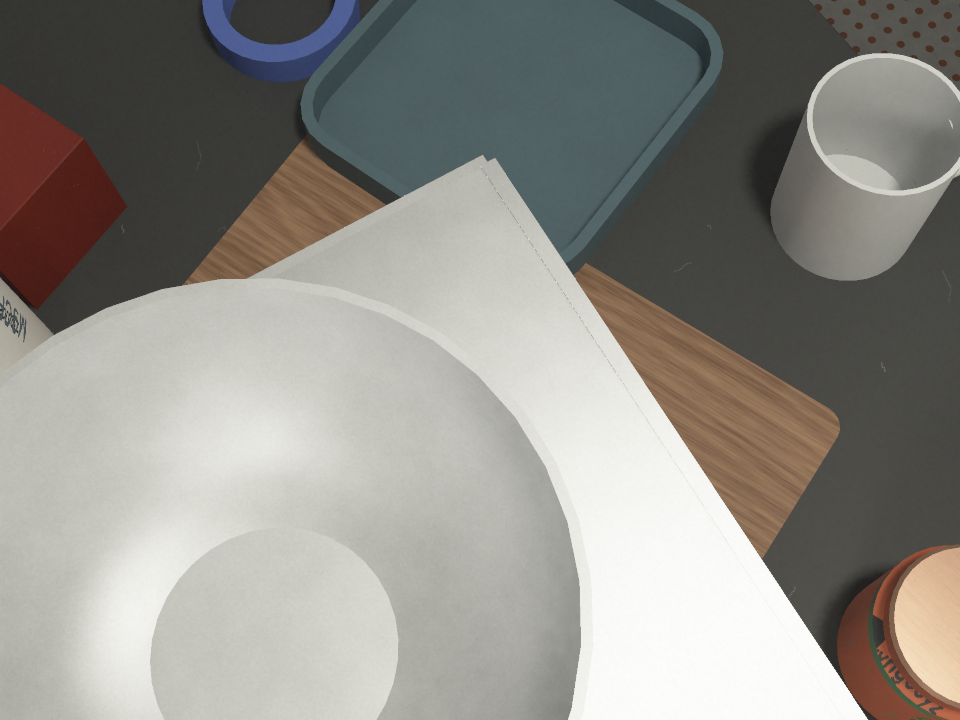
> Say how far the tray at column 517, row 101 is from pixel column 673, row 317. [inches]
~7.1 in
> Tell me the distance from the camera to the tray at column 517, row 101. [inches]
~33.1 in
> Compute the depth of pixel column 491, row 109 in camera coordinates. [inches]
~33.0 in
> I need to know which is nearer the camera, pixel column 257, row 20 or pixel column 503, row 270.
pixel column 503, row 270
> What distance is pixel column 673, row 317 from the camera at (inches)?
~31.0 in
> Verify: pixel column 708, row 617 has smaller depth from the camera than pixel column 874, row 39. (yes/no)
yes
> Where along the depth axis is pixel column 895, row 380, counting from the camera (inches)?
~30.2 in
